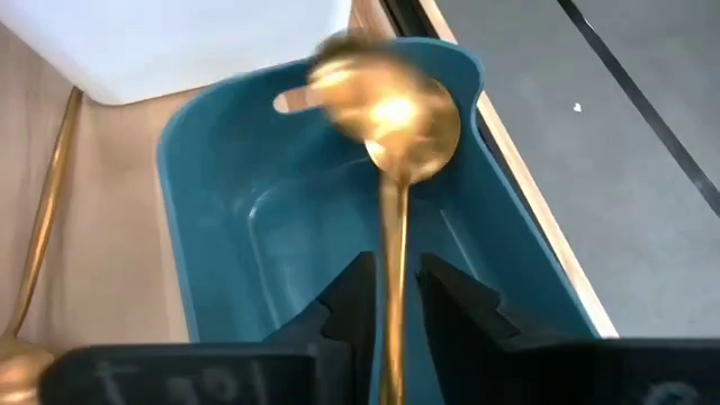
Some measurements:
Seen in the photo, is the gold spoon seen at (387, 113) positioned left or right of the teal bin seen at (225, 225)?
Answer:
right
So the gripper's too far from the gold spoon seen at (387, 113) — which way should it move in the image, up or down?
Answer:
up
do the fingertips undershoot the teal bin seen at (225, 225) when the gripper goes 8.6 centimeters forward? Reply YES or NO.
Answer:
NO
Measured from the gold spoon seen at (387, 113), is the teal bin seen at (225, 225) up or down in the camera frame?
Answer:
down
